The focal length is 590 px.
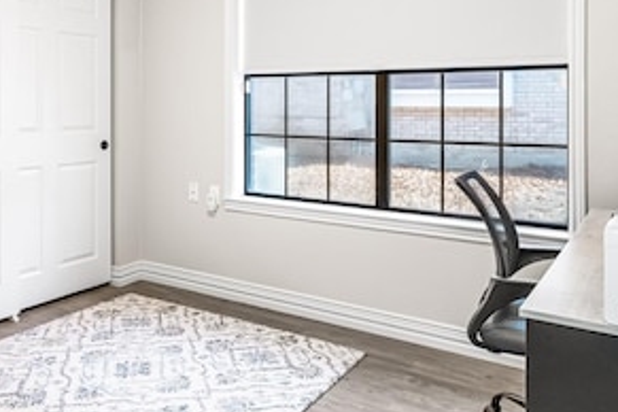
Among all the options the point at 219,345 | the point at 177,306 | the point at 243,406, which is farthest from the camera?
the point at 177,306

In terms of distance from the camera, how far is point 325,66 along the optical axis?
3.37 metres

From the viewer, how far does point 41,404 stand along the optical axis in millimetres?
2443

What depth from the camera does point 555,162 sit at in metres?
2.96

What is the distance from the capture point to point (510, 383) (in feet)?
9.35

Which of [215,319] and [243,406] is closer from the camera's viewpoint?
[243,406]

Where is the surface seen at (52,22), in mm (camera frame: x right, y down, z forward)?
(-1585, -1129, 3386)

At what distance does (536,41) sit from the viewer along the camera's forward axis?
2836mm

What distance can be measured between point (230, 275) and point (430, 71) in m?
1.77

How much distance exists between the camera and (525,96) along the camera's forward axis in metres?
2.96

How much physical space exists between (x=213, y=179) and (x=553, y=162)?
1.97 metres

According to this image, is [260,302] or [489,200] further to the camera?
[260,302]

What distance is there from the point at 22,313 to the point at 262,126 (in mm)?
1823

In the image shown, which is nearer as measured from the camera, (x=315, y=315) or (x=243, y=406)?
(x=243, y=406)

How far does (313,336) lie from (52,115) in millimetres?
2024

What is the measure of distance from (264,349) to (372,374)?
55 cm

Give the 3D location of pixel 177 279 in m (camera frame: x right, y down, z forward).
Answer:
(-0.91, 0.48, 4.04)

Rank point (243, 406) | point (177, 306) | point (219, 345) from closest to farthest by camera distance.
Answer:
point (243, 406), point (219, 345), point (177, 306)

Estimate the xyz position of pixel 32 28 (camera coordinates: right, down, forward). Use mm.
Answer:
(-1649, -1055, 3274)

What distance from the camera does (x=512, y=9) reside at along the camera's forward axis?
286cm

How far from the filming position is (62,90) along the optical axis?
138 inches

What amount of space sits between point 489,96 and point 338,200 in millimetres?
1030

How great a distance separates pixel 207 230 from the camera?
3878 millimetres
